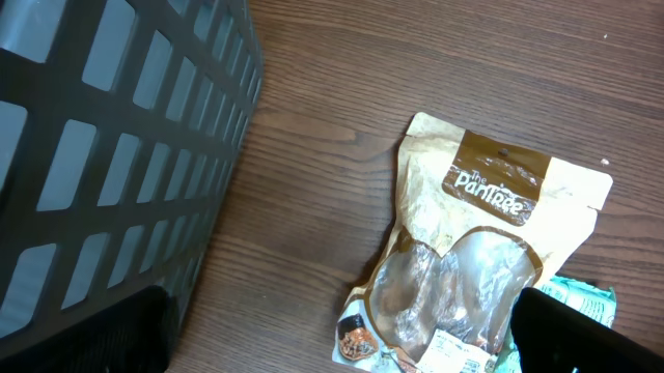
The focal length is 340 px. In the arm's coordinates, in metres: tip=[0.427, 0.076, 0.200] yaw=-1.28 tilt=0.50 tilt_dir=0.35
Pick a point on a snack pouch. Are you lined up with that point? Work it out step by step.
Snack pouch: pixel (499, 203)
Going straight down, the gripper lands at: (339, 236)
Gap right in the image ≈ 0.125 m
Gap up in the image ≈ 0.031 m
Image right, in the arm's axes = (cos(yaw), sin(yaw)) = (cos(-1.28), sin(-1.28)) = (0.287, -0.958)
Image up, in the arm's axes = (-sin(yaw), cos(yaw)) = (0.958, 0.287)
Move = gap right · image right + gap up · image up = 0.125 · (0.287, -0.958) + 0.031 · (0.958, 0.287) = (0.066, -0.111) m
Target = tip + move = (0.427, 0.076) + (0.066, -0.111) = (0.493, -0.035) m
Distance to move = √(0.066² + (-0.111)²) = 0.129 m
Lined up (within 0.02 m)? 0.129 ≥ 0.02, so no
